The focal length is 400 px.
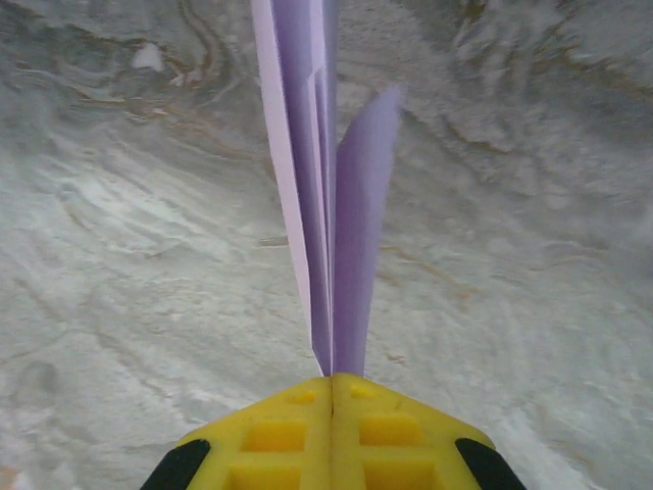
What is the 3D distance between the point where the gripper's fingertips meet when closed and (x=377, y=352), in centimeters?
12.7

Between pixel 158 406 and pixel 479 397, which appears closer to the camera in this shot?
pixel 479 397

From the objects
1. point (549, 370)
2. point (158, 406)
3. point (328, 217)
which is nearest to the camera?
point (328, 217)

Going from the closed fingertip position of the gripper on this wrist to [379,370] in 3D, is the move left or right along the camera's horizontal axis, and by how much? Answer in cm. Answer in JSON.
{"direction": "right", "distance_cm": 2.7}

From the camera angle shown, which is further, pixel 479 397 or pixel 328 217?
pixel 479 397

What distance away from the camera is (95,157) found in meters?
0.26

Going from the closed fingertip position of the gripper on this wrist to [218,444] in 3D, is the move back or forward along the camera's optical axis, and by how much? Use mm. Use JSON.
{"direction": "back", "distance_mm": 30}

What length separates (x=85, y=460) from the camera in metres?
0.24

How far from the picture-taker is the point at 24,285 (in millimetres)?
257

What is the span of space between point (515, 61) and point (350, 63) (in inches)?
3.57

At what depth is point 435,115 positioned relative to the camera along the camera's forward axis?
22.0 cm

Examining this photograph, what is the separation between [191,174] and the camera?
0.24 meters

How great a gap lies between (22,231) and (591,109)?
34.9 centimetres

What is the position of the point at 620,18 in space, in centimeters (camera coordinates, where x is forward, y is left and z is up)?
(20.7, -15.4, 11.9)

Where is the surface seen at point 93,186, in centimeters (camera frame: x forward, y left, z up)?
(25.4, 15.1, 3.8)

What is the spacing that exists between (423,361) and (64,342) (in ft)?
0.72

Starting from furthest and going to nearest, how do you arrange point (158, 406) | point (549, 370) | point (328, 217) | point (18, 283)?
point (18, 283), point (158, 406), point (549, 370), point (328, 217)

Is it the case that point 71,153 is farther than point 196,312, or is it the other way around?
point 71,153

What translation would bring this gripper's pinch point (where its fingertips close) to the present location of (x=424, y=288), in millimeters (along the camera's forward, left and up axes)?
(121, -51, 12)

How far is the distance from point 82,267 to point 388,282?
19.2 cm

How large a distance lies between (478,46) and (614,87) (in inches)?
2.88

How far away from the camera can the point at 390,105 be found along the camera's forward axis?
0.738 ft

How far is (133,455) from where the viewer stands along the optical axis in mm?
236

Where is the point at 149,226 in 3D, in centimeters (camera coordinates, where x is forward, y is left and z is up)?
(24.5, 11.0, 1.2)

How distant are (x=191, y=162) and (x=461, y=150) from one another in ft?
0.52

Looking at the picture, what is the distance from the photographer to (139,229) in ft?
0.81

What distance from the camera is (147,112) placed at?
251mm
